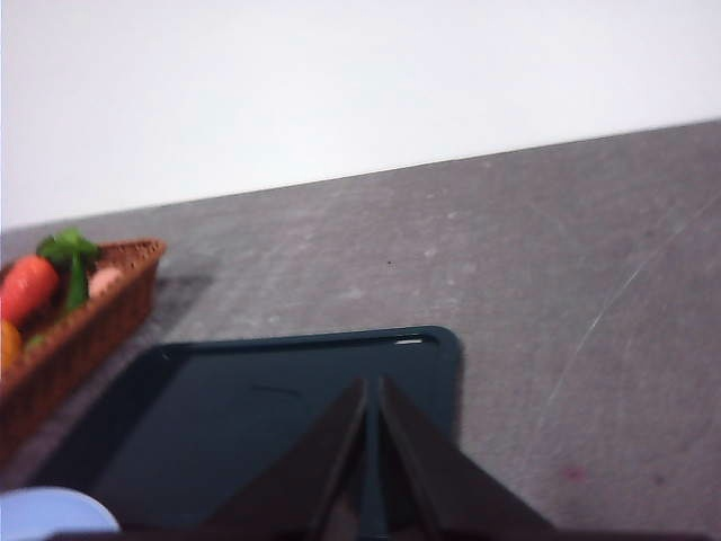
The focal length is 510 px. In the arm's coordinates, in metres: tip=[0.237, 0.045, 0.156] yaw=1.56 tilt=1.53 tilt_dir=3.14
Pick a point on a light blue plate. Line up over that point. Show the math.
Light blue plate: pixel (52, 514)
Spot straight below the gripper: below the picture
Error right in the picture ~ -0.214 m
Error up in the picture ~ 0.104 m
Picture right, in the arm's axes = (cos(yaw), sin(yaw)) = (cos(1.56), sin(1.56)) = (0.011, 1.000)
Picture up, in the arm's axes = (-sin(yaw), cos(yaw)) = (-1.000, 0.011)
Move = error right * picture right + error up * picture up = -0.214 * (0.011, 1.000) + 0.104 * (-1.000, 0.011) = (-0.106, -0.213) m
New position = tip + move = (0.237, 0.045) + (-0.106, -0.213) = (0.131, -0.168) m
Length of the move = sqrt((-0.106)**2 + (-0.213)**2) = 0.238 m
Already lined up (within 0.02 m)? 0.238 >= 0.02, so no
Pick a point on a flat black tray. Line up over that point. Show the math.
Flat black tray: pixel (259, 422)
Spot straight below the gripper: below the picture
Error right in the picture ~ -0.108 m
Error up in the picture ~ 0.161 m
Picture right, in the arm's axes = (cos(yaw), sin(yaw)) = (cos(1.56), sin(1.56)) = (0.011, 1.000)
Picture up, in the arm's axes = (-sin(yaw), cos(yaw)) = (-1.000, 0.011)
Move = error right * picture right + error up * picture up = -0.108 * (0.011, 1.000) + 0.161 * (-1.000, 0.011) = (-0.162, -0.106) m
New position = tip + move = (0.237, 0.045) + (-0.162, -0.106) = (0.075, -0.061) m
Length of the move = sqrt((-0.162)**2 + (-0.106)**2) = 0.194 m
Already lined up (within 0.02 m)? 0.194 >= 0.02, so no
